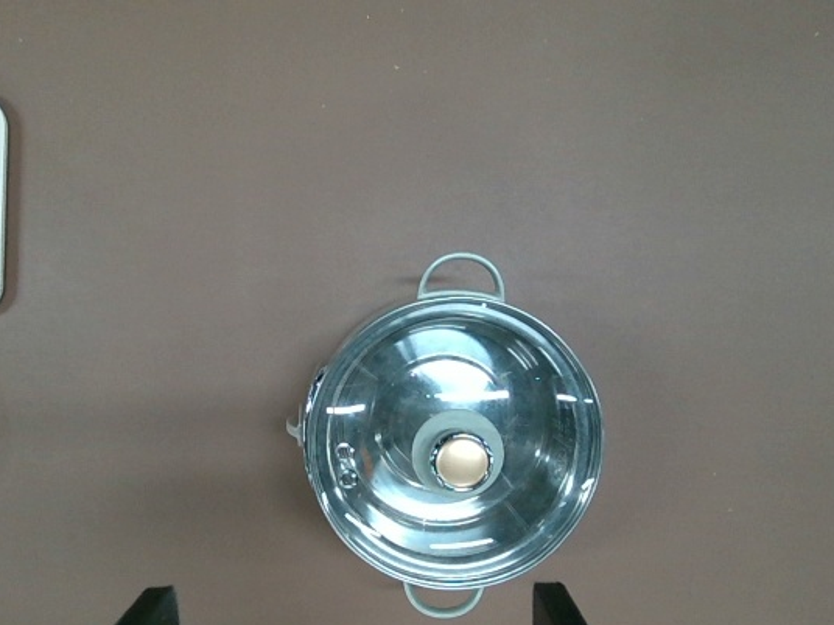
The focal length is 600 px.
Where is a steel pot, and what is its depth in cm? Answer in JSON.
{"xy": [448, 426], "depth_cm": 44.8}
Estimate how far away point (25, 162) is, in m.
0.590
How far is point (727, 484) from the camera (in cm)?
62.6
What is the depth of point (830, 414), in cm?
62.0
